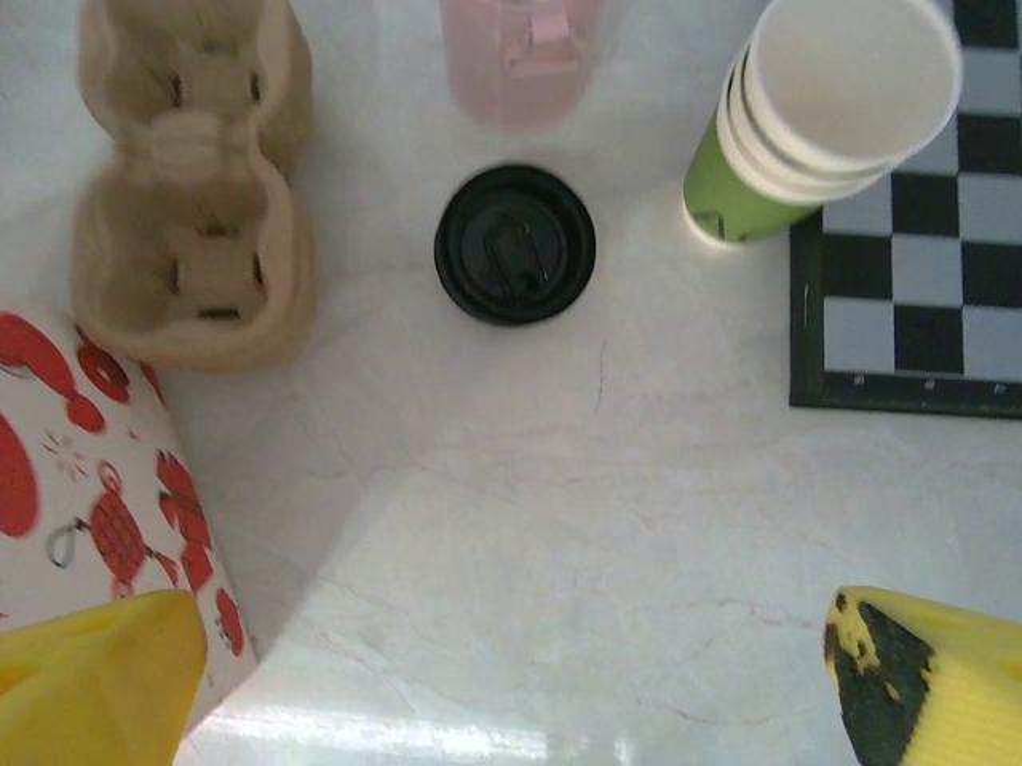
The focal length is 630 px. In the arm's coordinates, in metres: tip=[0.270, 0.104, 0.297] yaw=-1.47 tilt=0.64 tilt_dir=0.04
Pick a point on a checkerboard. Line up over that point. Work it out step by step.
Checkerboard: pixel (912, 305)
Spot straight below the gripper: (489, 529)
Offset right in the image ≈ 0.241 m
Offset up in the image ≈ 0.123 m
Image right, in the arm's axes = (cos(yaw), sin(yaw)) = (cos(-1.47), sin(-1.47)) = (0.101, -0.995)
Image up, in the arm's axes = (-sin(yaw), cos(yaw)) = (0.995, 0.101)
Move = offset right × image right + offset up × image up = 0.241 × (0.101, -0.995) + 0.123 × (0.995, 0.101) = (0.147, -0.227) m
New position = tip + move = (0.270, 0.104) + (0.147, -0.227) = (0.417, -0.123) m
Length of the move = √(0.147² + (-0.227)²) = 0.270 m
Already lined up (within 0.02 m)? 0.270 ≥ 0.02, so no
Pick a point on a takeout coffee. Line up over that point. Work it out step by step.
Takeout coffee: pixel (516, 246)
Spot straight below the gripper: (489, 529)
Offset right in the image ≈ 0.015 m
Offset up in the image ≈ 0.162 m
Image right, in the arm's axes = (cos(yaw), sin(yaw)) = (cos(-1.47), sin(-1.47)) = (0.101, -0.995)
Image up, in the arm's axes = (-sin(yaw), cos(yaw)) = (0.995, 0.101)
Move = offset right × image right + offset up × image up = 0.015 × (0.101, -0.995) + 0.162 × (0.995, 0.101) = (0.163, 0.001) m
New position = tip + move = (0.270, 0.104) + (0.163, 0.001) = (0.433, 0.105) m
Length of the move = √(0.163² + 0.001²) = 0.163 m
Already lined up (within 0.02 m)? 0.163 ≥ 0.02, so no
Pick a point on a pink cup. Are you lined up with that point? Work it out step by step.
Pink cup: pixel (519, 58)
Spot straight below the gripper: (489, 529)
Offset right in the image ≈ 0.016 m
Offset up in the image ≈ 0.247 m
Image right, in the arm's axes = (cos(yaw), sin(yaw)) = (cos(-1.47), sin(-1.47)) = (0.101, -0.995)
Image up, in the arm's axes = (-sin(yaw), cos(yaw)) = (0.995, 0.101)
Move = offset right × image right + offset up × image up = 0.016 × (0.101, -0.995) + 0.247 × (0.995, 0.101) = (0.247, 0.009) m
New position = tip + move = (0.270, 0.104) + (0.247, 0.009) = (0.517, 0.113) m
Length of the move = √(0.247² + 0.009²) = 0.247 m
Lined up (within 0.02 m)? 0.247 ≥ 0.02, so no
